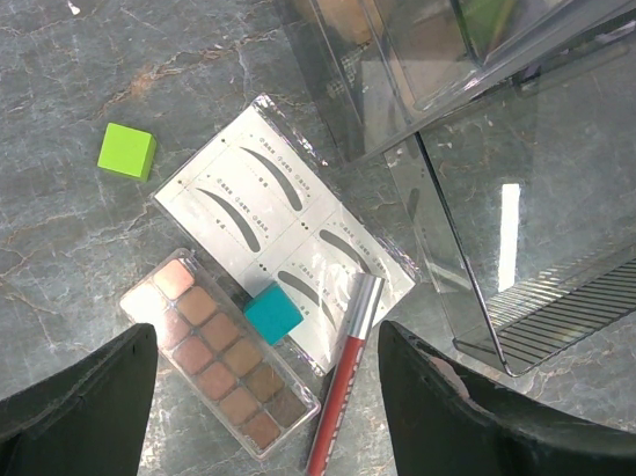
Prompt: Should the end effector go left or right so it's aligned with the brown eyeshadow palette at (238, 374)?
Response: Left.

Prompt: Distance between end-effector fingertips and the green cube at (129, 143)?
Response: About 169 millimetres.

Prompt: The red pencil at (360, 310): left or right of the hand?
Response: Right.

Prompt: How much more must the gripper move forward for its fingers to be level with the teal cube at (272, 313)?
Response: About 81 millimetres.

Prompt: lateral offset of the teal cube at (272, 313) from the gripper fingers?
Response: Right: 3 millimetres.

Prompt: How far is it, along the gripper's heading, from the fingertips to the red pencil at (360, 310)?
Response: About 95 millimetres.

